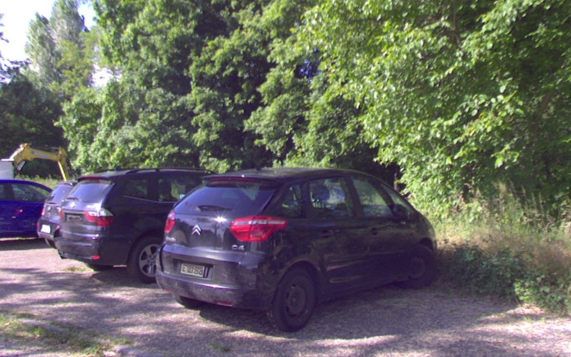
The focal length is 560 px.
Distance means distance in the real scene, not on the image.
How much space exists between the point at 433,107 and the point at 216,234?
7.82 m

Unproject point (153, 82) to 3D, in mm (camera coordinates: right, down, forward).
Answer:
(-6730, -4761, 28256)

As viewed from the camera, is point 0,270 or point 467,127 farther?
point 467,127

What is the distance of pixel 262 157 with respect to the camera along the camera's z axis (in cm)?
2830

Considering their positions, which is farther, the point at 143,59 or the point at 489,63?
the point at 143,59

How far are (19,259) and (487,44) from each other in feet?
32.1

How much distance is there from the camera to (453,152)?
46.0ft

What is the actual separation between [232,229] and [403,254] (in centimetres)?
272

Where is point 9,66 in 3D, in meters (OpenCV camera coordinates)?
(-23.01, -9.06, 45.52)

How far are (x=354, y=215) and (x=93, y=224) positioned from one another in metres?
3.83

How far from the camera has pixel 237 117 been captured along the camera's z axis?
26403mm

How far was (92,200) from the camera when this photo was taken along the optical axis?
25.7 feet

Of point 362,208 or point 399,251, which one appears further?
point 399,251

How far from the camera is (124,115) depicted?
32743mm

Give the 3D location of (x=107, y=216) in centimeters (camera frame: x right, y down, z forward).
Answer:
(-250, 52, 774)

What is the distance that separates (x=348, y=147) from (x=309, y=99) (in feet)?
15.3

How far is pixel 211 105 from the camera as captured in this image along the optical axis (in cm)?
3188

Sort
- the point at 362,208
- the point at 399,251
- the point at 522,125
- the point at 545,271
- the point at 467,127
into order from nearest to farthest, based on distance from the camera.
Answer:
the point at 362,208
the point at 545,271
the point at 399,251
the point at 467,127
the point at 522,125

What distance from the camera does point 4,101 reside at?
44.6 meters

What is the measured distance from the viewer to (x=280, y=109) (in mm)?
21930

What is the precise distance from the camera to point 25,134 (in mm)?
43369

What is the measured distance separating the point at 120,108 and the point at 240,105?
23.1ft

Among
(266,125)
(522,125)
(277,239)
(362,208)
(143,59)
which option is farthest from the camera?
(143,59)
